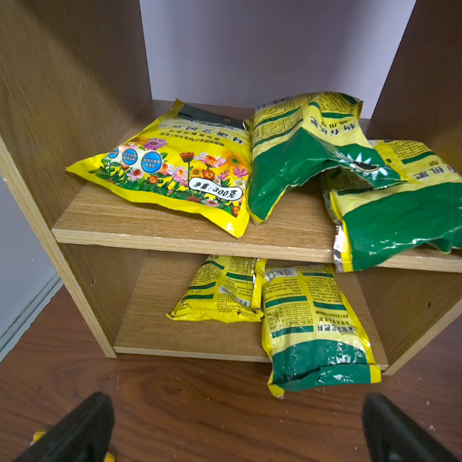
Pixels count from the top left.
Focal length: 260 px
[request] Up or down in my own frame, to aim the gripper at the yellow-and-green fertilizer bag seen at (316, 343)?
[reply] down
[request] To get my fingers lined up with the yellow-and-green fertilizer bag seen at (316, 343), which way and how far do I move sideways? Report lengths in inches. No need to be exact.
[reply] 3 right
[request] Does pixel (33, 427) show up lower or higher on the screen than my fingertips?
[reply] lower
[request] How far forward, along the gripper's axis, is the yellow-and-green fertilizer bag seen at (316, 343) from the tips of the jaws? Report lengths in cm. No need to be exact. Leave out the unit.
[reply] 13
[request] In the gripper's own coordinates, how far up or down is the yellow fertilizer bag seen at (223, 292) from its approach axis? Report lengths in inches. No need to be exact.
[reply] 3 down
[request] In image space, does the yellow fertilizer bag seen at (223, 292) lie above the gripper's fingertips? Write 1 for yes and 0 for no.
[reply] 1
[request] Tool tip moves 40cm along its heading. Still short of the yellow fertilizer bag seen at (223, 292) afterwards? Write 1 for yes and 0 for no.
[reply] 0
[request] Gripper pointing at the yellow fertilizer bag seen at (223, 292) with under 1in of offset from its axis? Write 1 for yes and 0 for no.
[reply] 0
